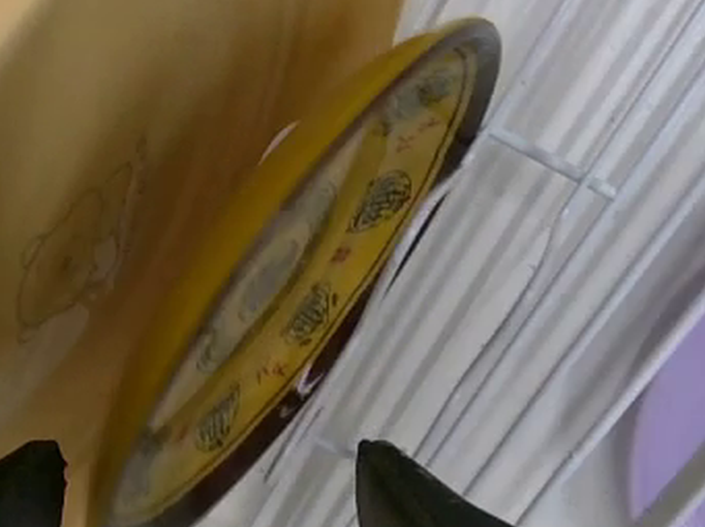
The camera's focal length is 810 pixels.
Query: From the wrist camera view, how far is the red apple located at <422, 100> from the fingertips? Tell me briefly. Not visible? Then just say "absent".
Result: absent
